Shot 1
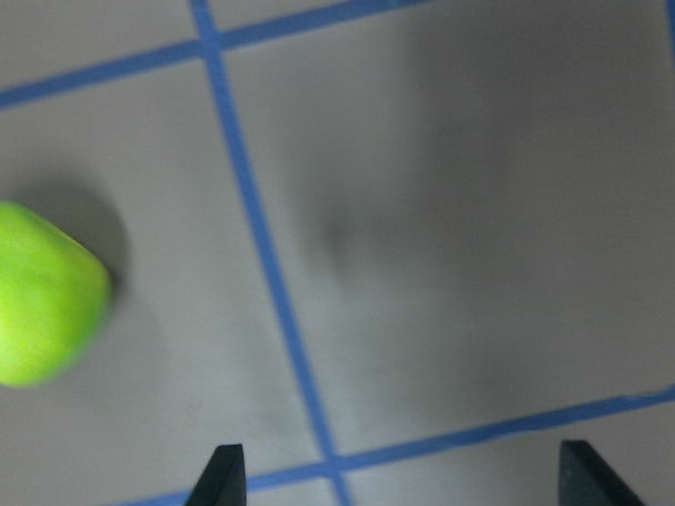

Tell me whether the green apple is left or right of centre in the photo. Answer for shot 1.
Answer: Left
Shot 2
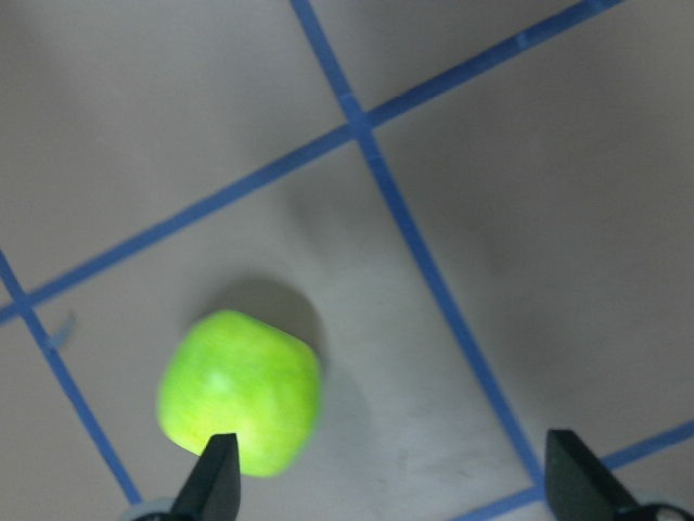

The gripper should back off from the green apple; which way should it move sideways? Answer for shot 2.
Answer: Right
